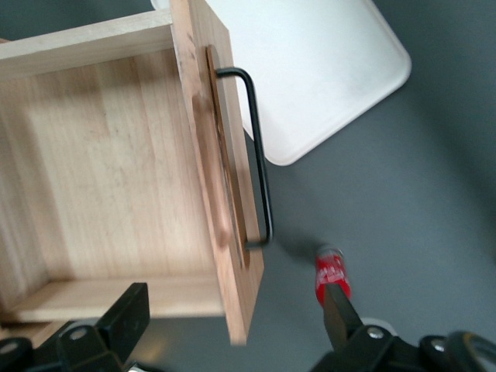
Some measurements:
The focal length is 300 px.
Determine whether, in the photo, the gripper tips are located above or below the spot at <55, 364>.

above

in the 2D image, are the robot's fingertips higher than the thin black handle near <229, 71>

no

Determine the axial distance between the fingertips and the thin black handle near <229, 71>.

8.5 cm

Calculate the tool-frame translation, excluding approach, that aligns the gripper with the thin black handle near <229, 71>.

left by 0.7 cm, up by 12.9 cm

